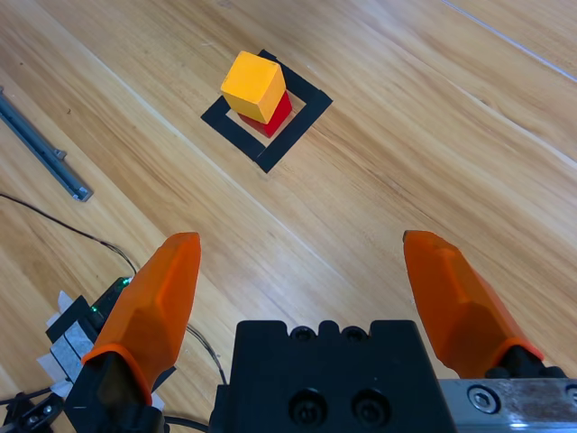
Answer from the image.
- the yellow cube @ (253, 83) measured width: 5.2 centimeters.
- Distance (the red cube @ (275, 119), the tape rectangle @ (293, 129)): 2.6 centimeters.
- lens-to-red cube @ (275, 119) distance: 34.9 centimeters.
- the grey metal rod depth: 39.8 centimeters.
